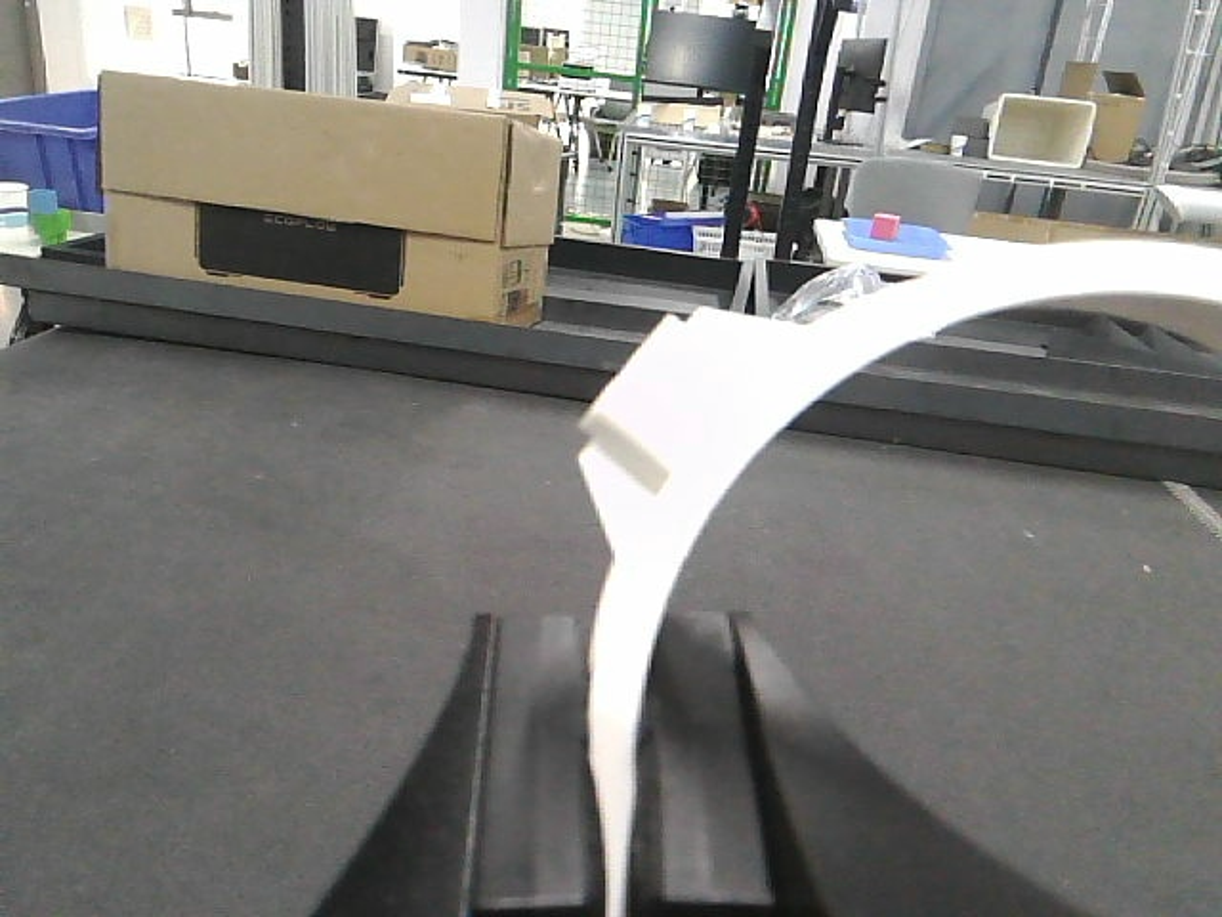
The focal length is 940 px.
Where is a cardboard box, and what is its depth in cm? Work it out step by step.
Position in the image: (270, 190)
Edge pixels: (103, 166), (552, 225)
Size in the image = √((552 − 103)² + (225 − 166)²) = 453 px
Real size ≈ 50.5 cm
Depth = focal length × real size ÷ size in the image = 940 × 50.5 ÷ 453 = 104.8 cm
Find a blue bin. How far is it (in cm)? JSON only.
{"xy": [48, 132], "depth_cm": 161.8}
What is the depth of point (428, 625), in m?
0.619
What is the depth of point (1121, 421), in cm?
99.0
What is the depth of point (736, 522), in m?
0.807
